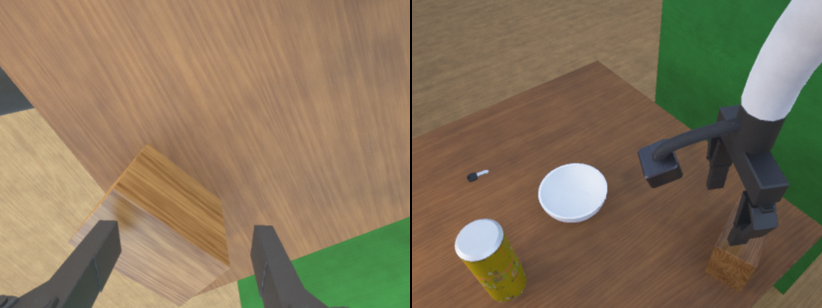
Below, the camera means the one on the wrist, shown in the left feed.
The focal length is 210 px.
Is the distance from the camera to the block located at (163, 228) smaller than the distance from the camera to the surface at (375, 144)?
yes
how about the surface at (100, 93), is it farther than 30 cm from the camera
no
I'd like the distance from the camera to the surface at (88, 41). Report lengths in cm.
16.1 cm
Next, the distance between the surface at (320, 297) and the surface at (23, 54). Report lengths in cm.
55.7 cm
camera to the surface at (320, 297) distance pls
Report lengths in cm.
40.1 cm
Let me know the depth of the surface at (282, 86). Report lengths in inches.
6.9 in
